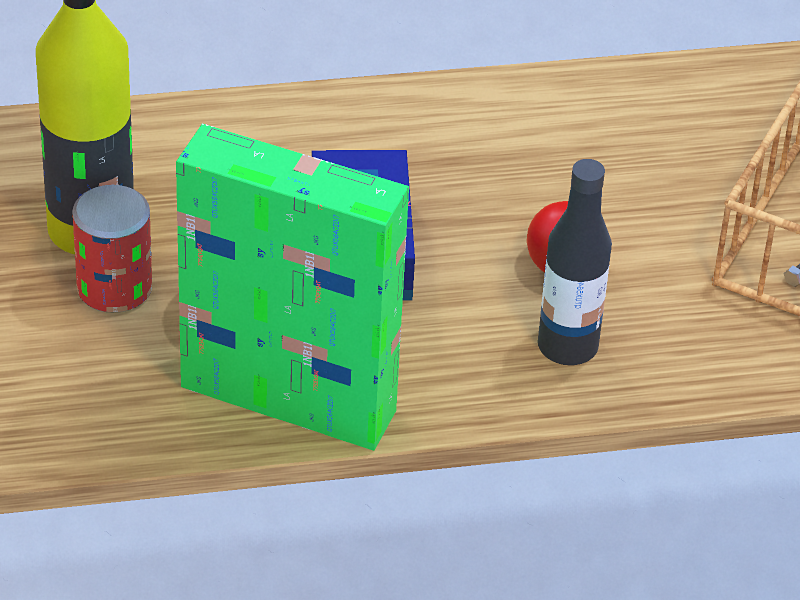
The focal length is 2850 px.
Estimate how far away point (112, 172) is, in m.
2.772
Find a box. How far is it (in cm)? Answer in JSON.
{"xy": [290, 284], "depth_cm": 256.1}
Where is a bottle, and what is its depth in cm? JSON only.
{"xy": [576, 272], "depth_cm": 267.1}
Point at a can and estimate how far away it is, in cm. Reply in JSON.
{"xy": [112, 248], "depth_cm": 271.9}
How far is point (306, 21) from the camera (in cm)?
452.2
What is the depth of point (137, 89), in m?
4.392
